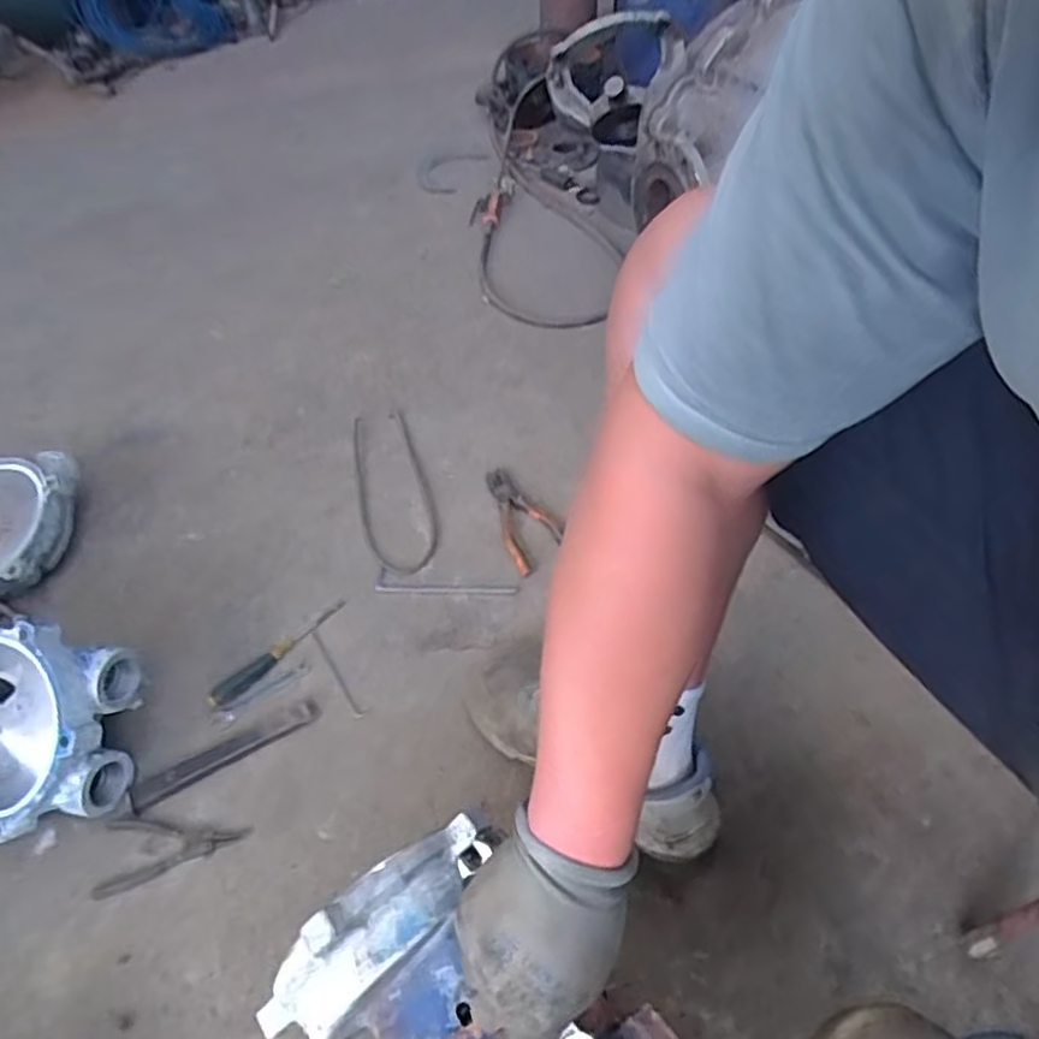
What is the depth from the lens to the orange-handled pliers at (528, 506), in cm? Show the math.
Opposite edges: (485, 474), (533, 571)
True size across the view ≈ 15.1 cm
Size in pixels = √((533 - 485)² + (571 - 474)²) = 108 px
Focal length ≈ 750 px
Distance from the camera = focal length × true size / size in pixels = 750 × 15.1 / 108 = 104.9 cm
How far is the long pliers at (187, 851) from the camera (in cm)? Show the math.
Opposite edges: (91, 896), (248, 829)
True size across the view ≈ 17.7 cm
Size in pixels = √((248 - 91)² + (896 - 829)²) = 171 px
Distance from the camera = focal length × true size / size in pixels = 750 × 17.7 / 171 = 77.6 cm
